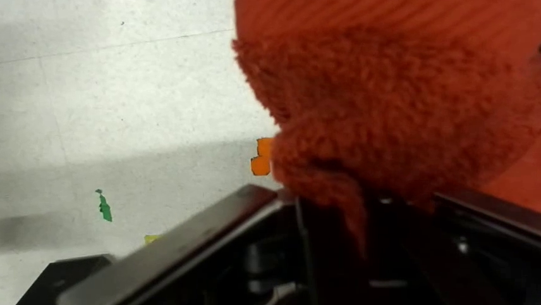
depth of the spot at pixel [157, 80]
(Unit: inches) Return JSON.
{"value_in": 43.9}
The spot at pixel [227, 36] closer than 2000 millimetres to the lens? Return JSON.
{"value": true}
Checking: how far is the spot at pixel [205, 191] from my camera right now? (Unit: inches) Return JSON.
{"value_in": 47.6}
